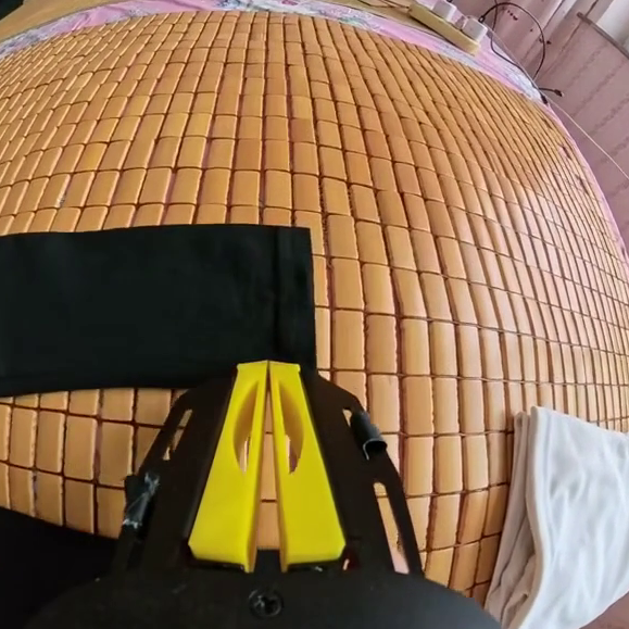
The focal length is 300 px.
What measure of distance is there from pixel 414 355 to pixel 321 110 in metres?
0.266

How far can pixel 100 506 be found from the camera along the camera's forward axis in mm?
131

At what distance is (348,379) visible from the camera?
0.644 feet

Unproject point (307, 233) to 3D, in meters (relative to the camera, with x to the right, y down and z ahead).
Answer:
(-0.004, -0.062, 0.228)

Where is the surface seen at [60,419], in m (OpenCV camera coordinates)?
(-0.163, 0.063, 0.143)

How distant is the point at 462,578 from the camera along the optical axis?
162 mm

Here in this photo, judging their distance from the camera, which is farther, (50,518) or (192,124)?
(192,124)

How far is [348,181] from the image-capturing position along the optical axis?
0.263 meters

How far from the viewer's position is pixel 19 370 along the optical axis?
0.462ft

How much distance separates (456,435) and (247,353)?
0.162m

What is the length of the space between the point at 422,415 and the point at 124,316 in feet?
0.696

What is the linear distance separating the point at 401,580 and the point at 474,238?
11.67 inches

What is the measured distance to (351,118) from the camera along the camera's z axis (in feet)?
0.972

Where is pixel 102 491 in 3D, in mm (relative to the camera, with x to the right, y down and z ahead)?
(-129, 106, 135)

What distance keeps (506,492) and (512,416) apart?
2.42 inches

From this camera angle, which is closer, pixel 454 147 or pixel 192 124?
pixel 192 124

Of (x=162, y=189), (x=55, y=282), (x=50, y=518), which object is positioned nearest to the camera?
(x=50, y=518)

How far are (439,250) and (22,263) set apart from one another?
0.340 metres

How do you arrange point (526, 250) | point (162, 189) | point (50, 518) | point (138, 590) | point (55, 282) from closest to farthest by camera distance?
point (138, 590) → point (50, 518) → point (55, 282) → point (162, 189) → point (526, 250)

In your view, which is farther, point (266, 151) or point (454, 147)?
point (454, 147)

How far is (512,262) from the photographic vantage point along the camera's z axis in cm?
28.0

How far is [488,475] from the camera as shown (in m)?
0.194

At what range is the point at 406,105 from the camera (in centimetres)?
33.4
